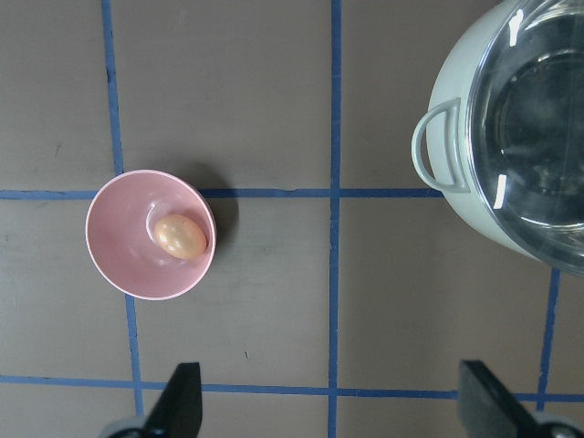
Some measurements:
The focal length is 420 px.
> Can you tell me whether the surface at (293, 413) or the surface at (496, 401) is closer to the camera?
The surface at (496, 401)
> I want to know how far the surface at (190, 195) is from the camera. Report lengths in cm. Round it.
Approximately 44 cm
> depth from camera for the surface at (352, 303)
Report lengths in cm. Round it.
Approximately 48 cm
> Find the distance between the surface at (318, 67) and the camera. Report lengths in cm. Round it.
Approximately 44 cm
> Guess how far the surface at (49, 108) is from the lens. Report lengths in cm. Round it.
Approximately 46 cm
